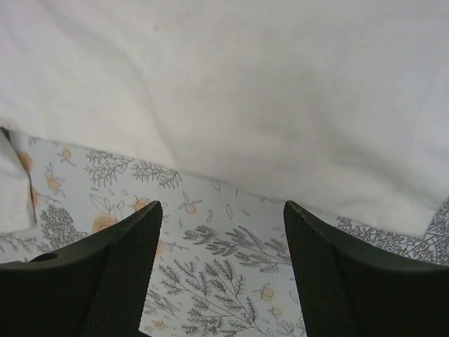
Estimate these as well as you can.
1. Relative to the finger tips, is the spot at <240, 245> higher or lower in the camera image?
Lower.
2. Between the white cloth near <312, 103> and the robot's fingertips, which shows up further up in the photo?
The white cloth near <312, 103>.
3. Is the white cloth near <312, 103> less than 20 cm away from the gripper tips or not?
Yes.
